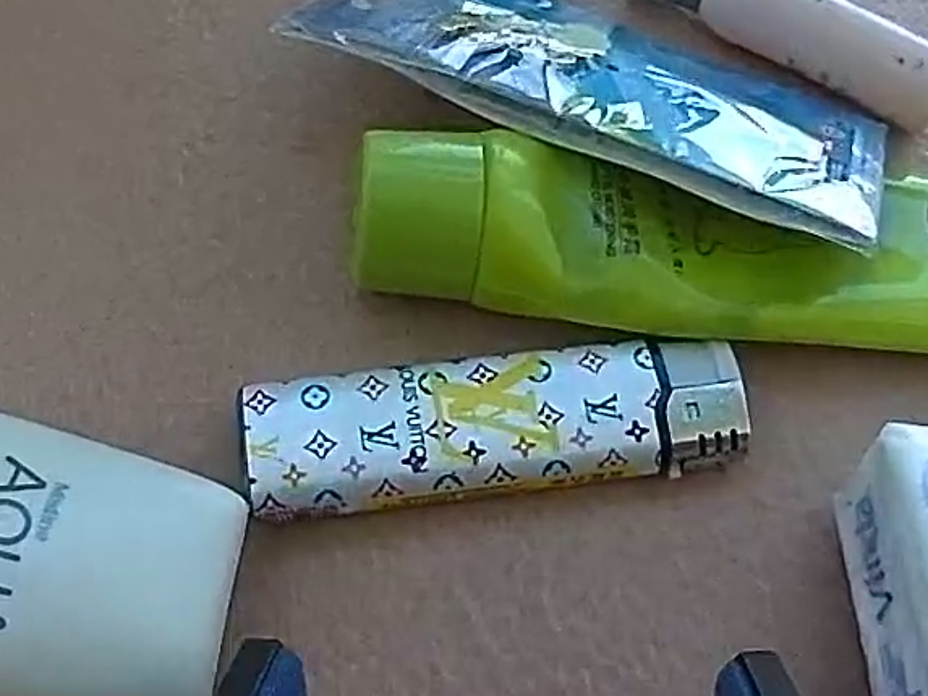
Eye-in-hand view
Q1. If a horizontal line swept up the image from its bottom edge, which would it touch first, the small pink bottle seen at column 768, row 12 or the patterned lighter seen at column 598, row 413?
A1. The patterned lighter

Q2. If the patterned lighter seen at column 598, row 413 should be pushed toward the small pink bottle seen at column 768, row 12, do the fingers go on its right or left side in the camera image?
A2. Left

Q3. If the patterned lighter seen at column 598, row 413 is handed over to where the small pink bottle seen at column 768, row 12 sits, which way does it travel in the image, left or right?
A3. Right

